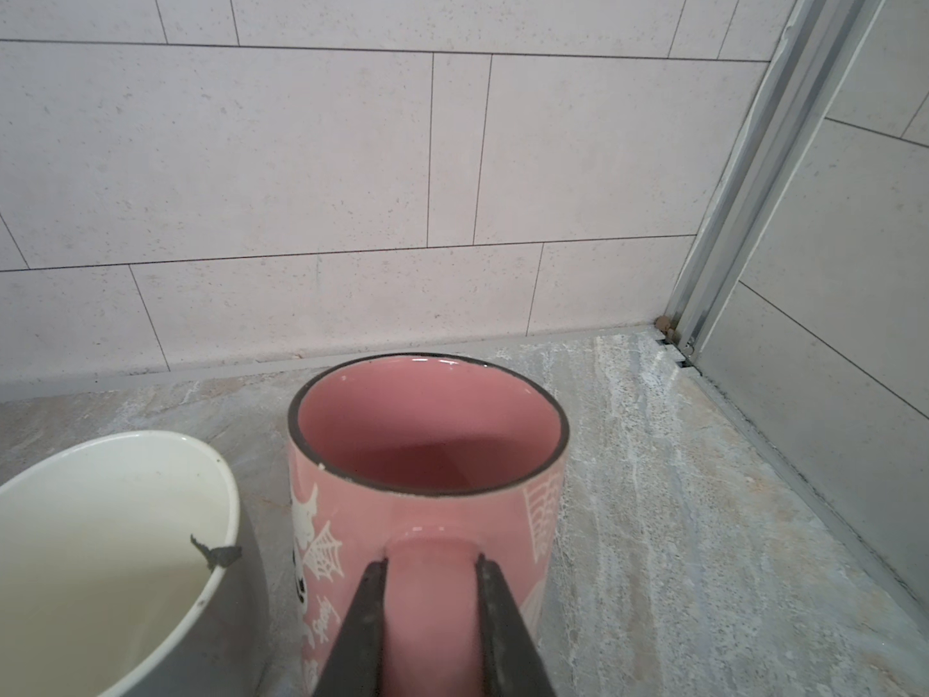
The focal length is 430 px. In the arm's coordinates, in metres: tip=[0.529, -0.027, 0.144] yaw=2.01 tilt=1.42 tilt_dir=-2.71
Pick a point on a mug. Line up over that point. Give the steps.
Mug: at (91, 586)
Where the gripper would land: below the picture
Offset right in the picture ≈ -0.122 m
Offset up in the picture ≈ 0.034 m
Picture right, in the arm's axes = (cos(yaw), sin(yaw)) = (cos(2.01), sin(2.01)) = (-0.425, 0.905)
Picture up, in the arm's axes = (-sin(yaw), cos(yaw)) = (-0.905, -0.425)
Move = offset right × picture right + offset up × picture up = -0.122 × (-0.425, 0.905) + 0.034 × (-0.905, -0.425) = (0.021, -0.125) m
Target = tip + move = (0.529, -0.027) + (0.021, -0.125) = (0.550, -0.152) m
Distance to move = √(0.021² + (-0.125)²) = 0.127 m
Lined up before moving (within 0.02 m)? 0.127 ≥ 0.02, so no
